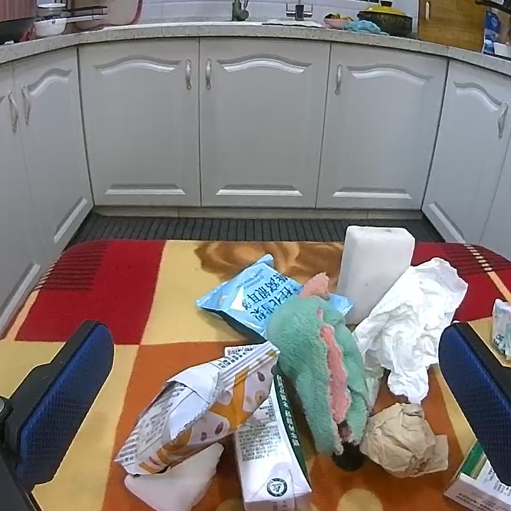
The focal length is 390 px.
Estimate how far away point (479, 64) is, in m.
1.071
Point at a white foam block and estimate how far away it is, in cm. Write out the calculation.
Pixel: (377, 272)
Endpoints: (340, 270), (397, 280)
Size in pixels = sqrt((397 - 340)^2 + (280 - 270)^2) = 58 px
Real size: about 5.1 cm
Depth = focal length * real size / size in pixels = 390 * 5.1 / 58 = 34.3 cm
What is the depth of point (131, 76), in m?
1.254
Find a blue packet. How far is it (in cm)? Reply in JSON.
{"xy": [253, 297], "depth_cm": 32.4}
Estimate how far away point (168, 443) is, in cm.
13.4
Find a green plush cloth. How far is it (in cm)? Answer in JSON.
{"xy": [323, 370], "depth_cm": 22.1}
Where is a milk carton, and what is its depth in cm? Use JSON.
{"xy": [272, 465], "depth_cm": 17.7}
